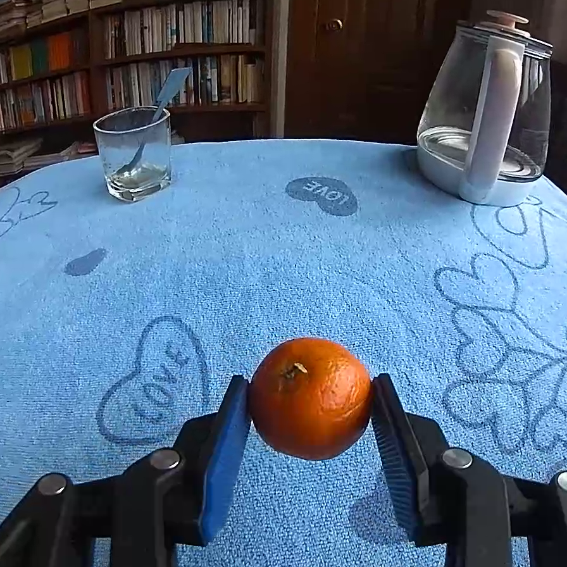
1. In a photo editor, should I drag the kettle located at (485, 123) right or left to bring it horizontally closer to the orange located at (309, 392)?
Left
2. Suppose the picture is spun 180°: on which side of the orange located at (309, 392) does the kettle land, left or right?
Left
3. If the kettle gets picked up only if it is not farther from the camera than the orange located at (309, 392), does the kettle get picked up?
No
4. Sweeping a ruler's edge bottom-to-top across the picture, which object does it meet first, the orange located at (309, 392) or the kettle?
The orange
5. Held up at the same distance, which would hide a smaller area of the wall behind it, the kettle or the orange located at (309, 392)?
The orange
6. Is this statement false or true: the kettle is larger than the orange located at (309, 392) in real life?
True
